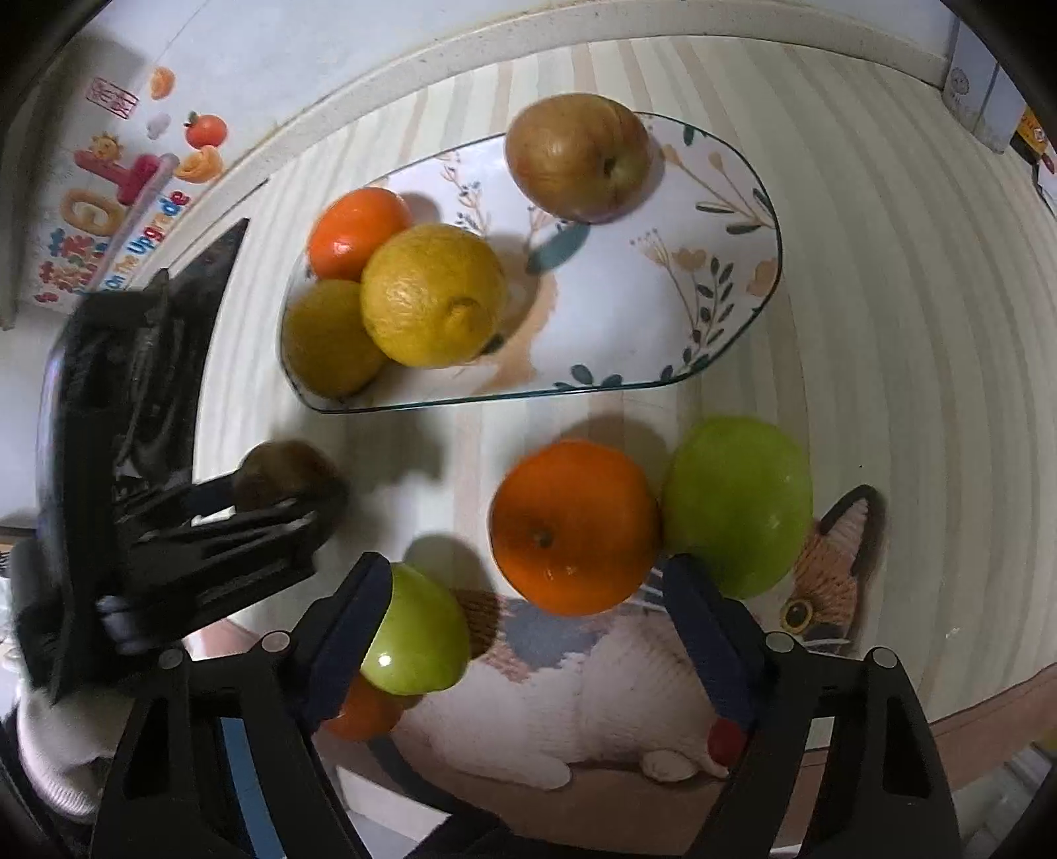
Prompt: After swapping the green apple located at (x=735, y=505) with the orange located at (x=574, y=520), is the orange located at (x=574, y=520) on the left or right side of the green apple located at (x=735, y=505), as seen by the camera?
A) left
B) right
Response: B) right

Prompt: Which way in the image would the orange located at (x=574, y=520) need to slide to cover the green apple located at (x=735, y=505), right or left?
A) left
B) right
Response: B) right

